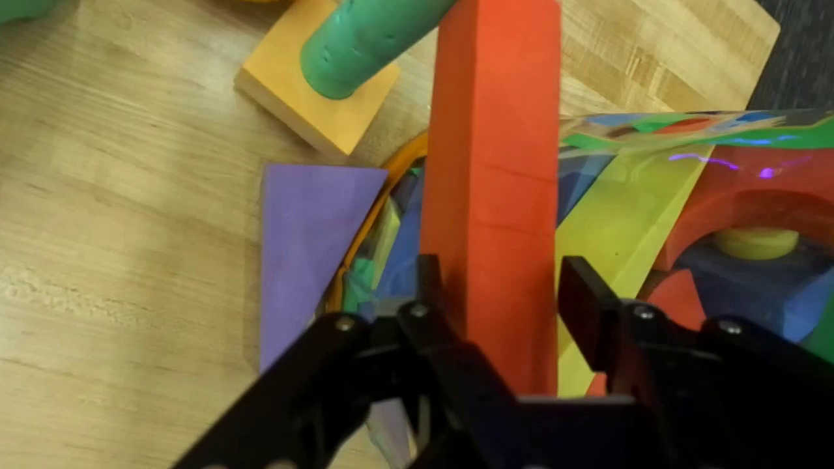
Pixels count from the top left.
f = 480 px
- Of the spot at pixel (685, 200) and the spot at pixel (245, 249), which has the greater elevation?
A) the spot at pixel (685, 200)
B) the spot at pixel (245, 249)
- A
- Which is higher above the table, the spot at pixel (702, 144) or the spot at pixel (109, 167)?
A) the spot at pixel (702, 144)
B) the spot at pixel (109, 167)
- A
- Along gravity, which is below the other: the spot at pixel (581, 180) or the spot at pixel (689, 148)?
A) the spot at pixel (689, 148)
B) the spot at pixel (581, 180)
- B
